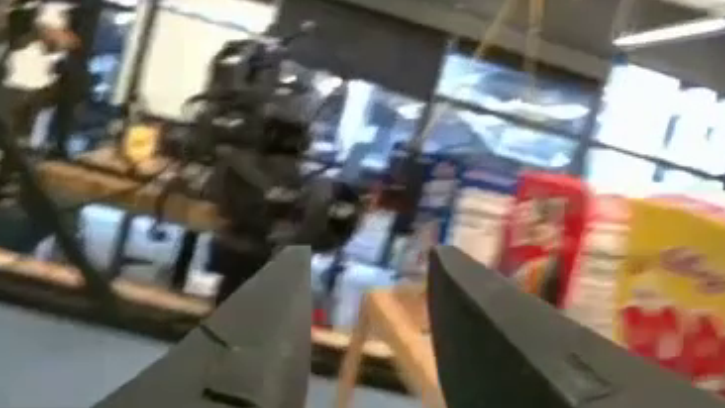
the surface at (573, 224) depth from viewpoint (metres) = 0.33
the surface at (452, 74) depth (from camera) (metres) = 4.15
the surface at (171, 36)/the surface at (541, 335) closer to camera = surface at (541, 335)
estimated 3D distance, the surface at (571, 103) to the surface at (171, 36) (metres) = 2.59
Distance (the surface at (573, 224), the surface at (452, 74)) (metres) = 3.95
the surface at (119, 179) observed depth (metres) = 2.32
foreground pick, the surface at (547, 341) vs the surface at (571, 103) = surface at (547, 341)
